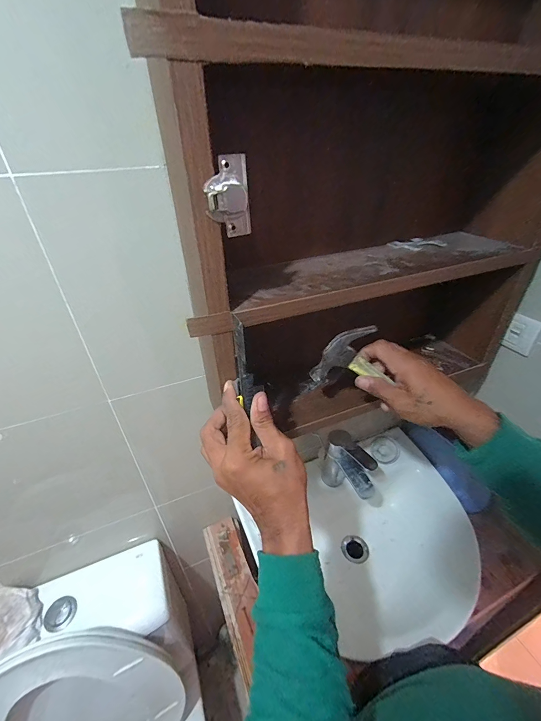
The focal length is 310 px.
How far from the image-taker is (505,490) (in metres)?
0.368

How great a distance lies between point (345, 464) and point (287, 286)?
43.2 cm

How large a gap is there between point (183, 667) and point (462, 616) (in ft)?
1.996

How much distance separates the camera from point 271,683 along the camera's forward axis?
262mm

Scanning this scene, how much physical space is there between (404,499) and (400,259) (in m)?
0.585

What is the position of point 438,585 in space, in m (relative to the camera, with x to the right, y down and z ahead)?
(0.335, 0.448, 0.626)

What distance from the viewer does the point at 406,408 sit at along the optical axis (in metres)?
0.387

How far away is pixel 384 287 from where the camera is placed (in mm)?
386

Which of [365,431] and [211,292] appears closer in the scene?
[211,292]

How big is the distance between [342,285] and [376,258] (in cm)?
11.5

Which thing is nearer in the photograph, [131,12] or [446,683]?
[131,12]

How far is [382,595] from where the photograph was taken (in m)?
0.648

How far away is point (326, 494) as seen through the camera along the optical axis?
79.9 cm

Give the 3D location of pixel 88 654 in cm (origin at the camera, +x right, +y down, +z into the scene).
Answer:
(-29.4, 47.5, 50.9)

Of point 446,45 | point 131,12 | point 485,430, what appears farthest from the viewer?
point 485,430

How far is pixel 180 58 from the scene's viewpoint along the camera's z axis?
20.9 cm

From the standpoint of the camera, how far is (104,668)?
525 millimetres

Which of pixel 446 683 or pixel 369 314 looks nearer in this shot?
pixel 446 683

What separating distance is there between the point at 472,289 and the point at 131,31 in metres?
0.562

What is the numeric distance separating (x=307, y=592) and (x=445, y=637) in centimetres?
47.1

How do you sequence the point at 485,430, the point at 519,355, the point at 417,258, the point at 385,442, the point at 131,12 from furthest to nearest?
1. the point at 385,442
2. the point at 519,355
3. the point at 417,258
4. the point at 485,430
5. the point at 131,12

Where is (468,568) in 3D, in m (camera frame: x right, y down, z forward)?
(0.390, 0.410, 0.620)

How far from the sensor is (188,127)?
23.2cm
